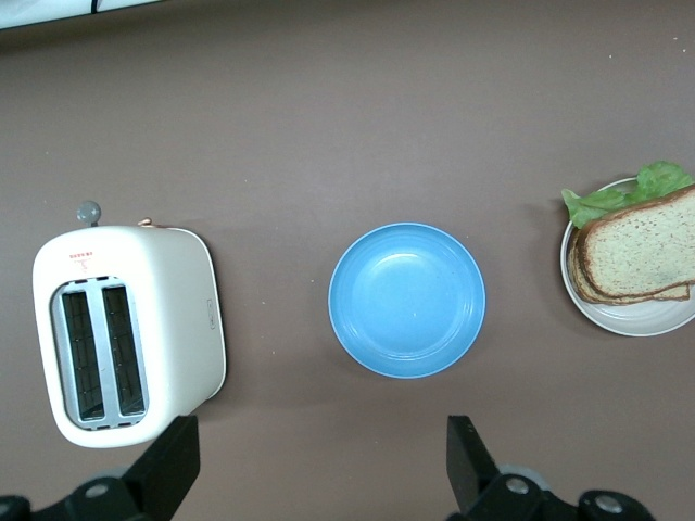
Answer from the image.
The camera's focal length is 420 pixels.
> Is the blue plate's width under 9.8 cm? (Y/N)
N
> For this image, determine the depth of the toaster.
around 40.7 cm
